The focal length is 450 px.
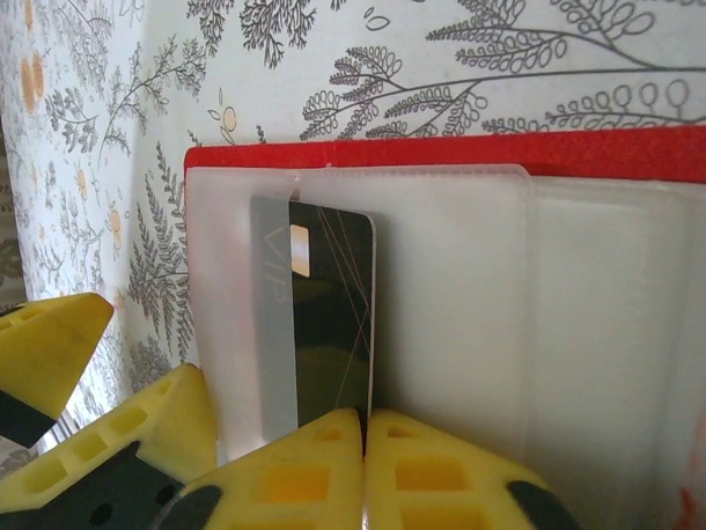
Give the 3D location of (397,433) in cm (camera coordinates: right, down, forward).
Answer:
(0.8, 3.0, 8.1)

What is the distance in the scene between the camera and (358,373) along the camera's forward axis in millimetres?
94

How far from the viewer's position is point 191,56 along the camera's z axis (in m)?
0.146

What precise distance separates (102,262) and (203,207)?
0.143 metres

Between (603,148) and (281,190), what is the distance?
0.240ft

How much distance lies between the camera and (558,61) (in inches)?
2.60

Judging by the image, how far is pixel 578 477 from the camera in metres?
0.071

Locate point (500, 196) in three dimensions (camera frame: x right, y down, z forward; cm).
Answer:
(2.4, -1.1, 7.2)

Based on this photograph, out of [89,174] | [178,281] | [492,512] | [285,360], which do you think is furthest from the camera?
[89,174]

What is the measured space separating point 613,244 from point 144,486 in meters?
0.132

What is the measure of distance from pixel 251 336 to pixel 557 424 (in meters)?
0.089

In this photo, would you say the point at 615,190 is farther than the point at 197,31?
No

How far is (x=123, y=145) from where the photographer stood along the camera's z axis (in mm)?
203

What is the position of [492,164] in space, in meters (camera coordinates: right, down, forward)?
(0.023, -0.017, 0.074)

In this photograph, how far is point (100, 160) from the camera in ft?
0.760

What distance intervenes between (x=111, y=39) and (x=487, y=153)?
194 millimetres

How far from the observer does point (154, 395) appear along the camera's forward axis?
0.144 metres

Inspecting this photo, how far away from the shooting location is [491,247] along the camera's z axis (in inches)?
2.92

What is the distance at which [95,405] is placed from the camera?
323mm

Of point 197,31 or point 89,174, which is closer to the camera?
point 197,31

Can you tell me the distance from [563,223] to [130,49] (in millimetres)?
187

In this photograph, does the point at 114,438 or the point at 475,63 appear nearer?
the point at 475,63

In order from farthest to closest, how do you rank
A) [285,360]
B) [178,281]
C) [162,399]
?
[178,281] > [162,399] > [285,360]
